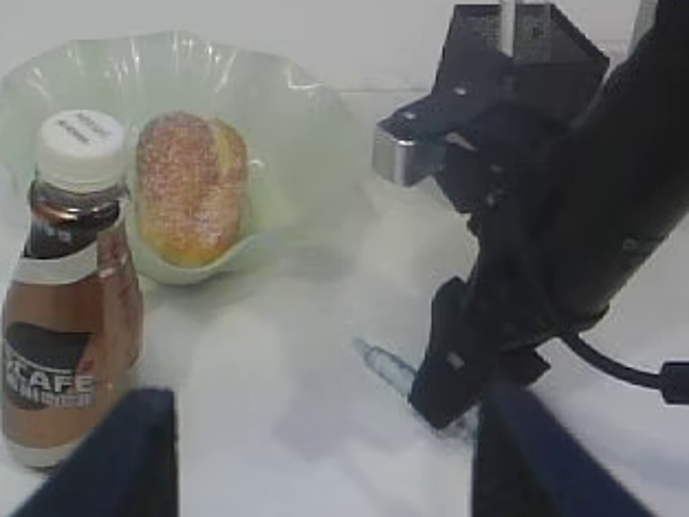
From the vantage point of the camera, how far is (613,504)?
94mm

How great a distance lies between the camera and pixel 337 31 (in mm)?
833

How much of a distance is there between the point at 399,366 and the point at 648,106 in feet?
0.691

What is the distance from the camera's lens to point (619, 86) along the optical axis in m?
0.410

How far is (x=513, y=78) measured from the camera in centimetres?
61.5

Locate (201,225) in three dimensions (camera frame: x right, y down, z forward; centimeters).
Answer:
(-7.4, -1.7, 55.7)

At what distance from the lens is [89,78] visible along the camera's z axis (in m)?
0.647

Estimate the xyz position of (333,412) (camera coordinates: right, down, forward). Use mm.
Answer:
(-6, 74, 532)

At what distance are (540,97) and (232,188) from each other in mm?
192

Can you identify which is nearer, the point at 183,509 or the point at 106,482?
the point at 106,482

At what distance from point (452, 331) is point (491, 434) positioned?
15.02 inches

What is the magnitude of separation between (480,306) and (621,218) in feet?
0.259

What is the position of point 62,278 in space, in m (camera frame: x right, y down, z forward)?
(-0.107, 0.007, 0.410)

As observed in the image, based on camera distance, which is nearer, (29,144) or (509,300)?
(509,300)

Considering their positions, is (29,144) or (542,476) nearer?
(542,476)

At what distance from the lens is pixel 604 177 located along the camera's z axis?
1.361 ft

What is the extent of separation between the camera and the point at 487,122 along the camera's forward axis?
479 mm

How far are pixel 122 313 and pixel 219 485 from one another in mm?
101

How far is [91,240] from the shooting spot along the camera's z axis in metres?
0.404

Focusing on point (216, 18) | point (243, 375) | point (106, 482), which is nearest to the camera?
point (106, 482)

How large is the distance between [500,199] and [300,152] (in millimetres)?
225

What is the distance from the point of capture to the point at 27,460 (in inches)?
18.44

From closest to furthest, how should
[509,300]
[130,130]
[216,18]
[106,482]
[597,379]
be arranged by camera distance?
[106,482]
[509,300]
[597,379]
[130,130]
[216,18]
